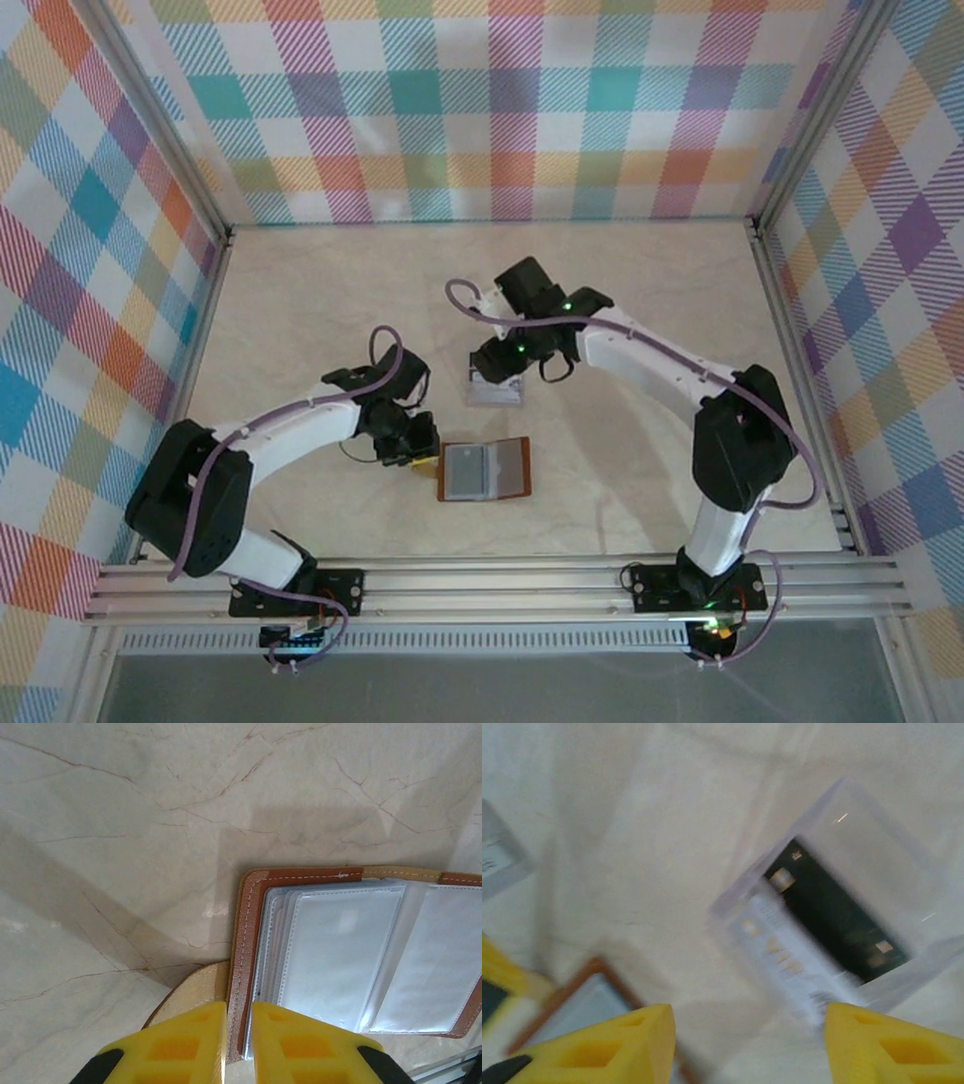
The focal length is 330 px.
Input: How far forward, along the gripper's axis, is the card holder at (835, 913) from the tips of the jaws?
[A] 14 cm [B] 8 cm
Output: B
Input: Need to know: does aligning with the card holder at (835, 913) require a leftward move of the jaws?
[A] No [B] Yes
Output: A
